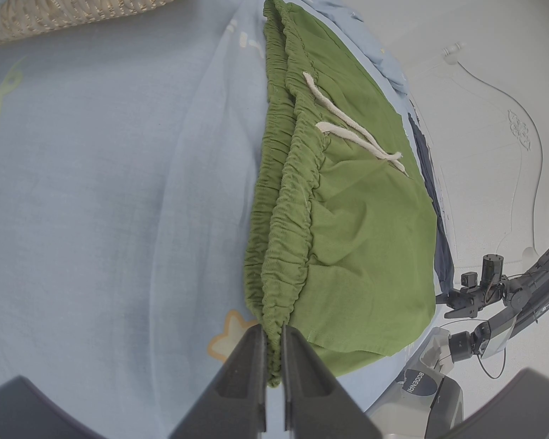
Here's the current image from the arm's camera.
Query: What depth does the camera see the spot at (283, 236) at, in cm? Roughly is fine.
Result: Around 9 centimetres
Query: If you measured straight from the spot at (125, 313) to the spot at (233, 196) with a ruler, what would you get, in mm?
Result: Around 78 millimetres
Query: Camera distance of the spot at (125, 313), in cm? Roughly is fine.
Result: Around 6 centimetres
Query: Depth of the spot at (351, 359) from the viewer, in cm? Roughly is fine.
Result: Around 12 centimetres
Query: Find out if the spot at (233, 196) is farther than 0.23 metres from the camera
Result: Nope
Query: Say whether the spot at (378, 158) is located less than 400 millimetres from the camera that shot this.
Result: Yep
